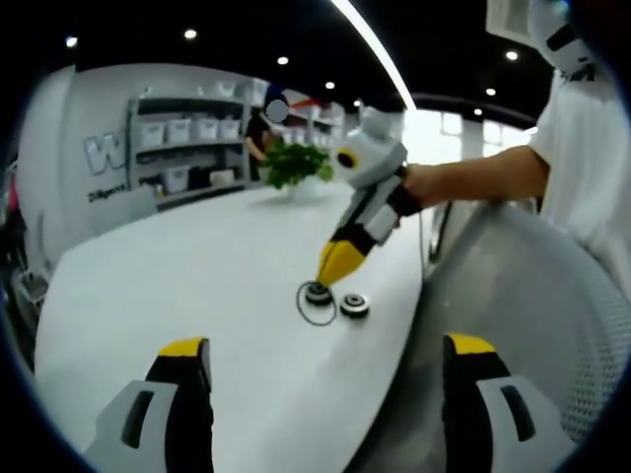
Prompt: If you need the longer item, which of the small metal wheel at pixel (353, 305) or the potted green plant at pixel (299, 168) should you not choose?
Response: the small metal wheel

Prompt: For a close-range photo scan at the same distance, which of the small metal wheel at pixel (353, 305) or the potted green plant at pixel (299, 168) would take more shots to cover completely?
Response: the potted green plant

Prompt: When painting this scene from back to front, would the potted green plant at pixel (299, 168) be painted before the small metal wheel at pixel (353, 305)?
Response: yes

